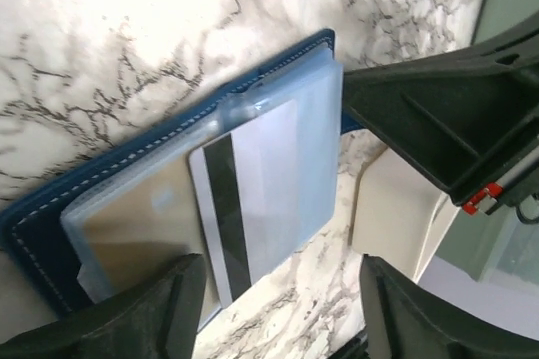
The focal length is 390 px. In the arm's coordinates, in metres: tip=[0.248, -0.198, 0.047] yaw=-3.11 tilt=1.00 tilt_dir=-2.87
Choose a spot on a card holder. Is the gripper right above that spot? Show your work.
Card holder: pixel (28, 229)
Going straight down, the gripper lands at: (228, 238)
Gap right in the picture ≈ -0.060 m
Gap up in the picture ≈ 0.044 m
Picture right, in the arm's axes = (cos(yaw), sin(yaw)) = (cos(-3.11), sin(-3.11)) = (-1.000, -0.032)
Picture up, in the arm's axes = (-sin(yaw), cos(yaw)) = (0.032, -1.000)
Move = gap right * picture right + gap up * picture up = -0.060 * (-1.000, -0.032) + 0.044 * (0.032, -1.000) = (0.061, -0.042) m
Goal = tip + move = (0.248, -0.198) + (0.061, -0.042) = (0.309, -0.240) m
Distance to move = sqrt(0.061^2 + (-0.042)^2) = 0.074 m
Lined up (within 0.02 m)? 0.074 >= 0.02, so no
